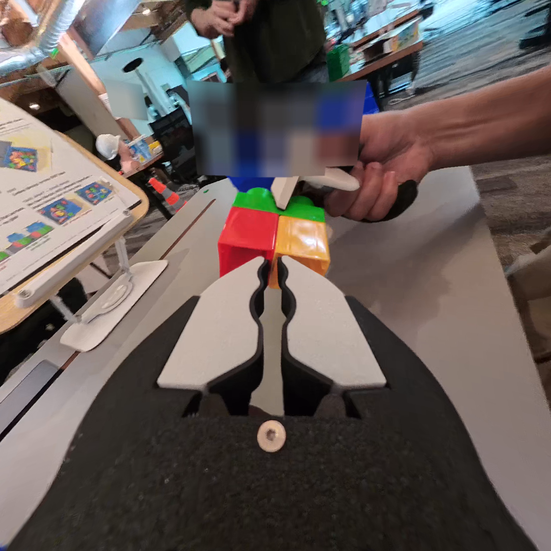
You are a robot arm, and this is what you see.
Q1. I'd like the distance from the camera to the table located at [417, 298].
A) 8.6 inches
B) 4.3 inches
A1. A

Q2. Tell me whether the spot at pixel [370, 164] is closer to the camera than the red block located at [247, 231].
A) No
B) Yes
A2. A

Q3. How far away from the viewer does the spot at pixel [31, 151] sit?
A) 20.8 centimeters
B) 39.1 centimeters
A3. B

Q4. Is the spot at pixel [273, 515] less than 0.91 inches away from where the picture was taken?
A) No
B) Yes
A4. A

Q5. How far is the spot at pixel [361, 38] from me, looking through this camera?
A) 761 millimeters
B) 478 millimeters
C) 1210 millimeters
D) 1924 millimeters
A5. D

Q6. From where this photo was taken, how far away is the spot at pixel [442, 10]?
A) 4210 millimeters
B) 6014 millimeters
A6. A

